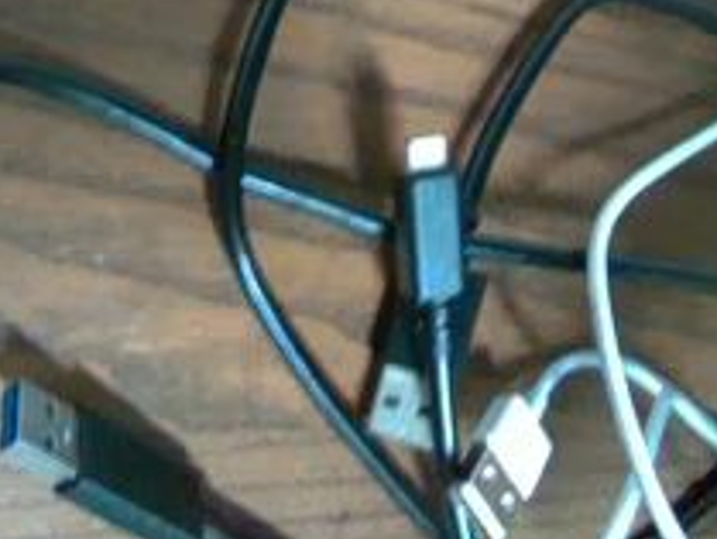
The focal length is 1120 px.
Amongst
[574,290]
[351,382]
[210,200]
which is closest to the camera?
[210,200]

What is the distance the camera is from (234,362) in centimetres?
19.6

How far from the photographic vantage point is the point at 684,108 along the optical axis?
255mm

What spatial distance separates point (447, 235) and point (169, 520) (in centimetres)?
6.8

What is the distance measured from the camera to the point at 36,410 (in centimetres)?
16.4

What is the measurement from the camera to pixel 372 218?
0.678ft

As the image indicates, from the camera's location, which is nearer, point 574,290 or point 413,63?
point 413,63

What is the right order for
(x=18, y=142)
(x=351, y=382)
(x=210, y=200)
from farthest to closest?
(x=351, y=382) → (x=210, y=200) → (x=18, y=142)

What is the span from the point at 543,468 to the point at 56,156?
12.0cm

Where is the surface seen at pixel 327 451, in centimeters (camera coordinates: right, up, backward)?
(-0.6, -3.3, -20.9)

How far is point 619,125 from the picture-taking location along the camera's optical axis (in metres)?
0.245

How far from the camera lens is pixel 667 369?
0.259m

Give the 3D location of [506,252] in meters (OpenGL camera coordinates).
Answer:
(0.027, 0.004, -0.225)

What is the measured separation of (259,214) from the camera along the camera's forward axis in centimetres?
19.6

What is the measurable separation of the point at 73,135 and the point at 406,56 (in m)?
0.068

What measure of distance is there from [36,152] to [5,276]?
0.020 meters

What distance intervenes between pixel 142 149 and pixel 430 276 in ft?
0.181

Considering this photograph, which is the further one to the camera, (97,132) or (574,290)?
(574,290)

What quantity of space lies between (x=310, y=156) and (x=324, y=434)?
0.051 m

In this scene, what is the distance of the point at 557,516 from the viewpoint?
244mm

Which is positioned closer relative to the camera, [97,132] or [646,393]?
[97,132]

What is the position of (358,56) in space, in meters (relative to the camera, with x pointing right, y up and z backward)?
(-0.001, 0.039, -0.206)

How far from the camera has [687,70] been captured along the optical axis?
0.255 meters
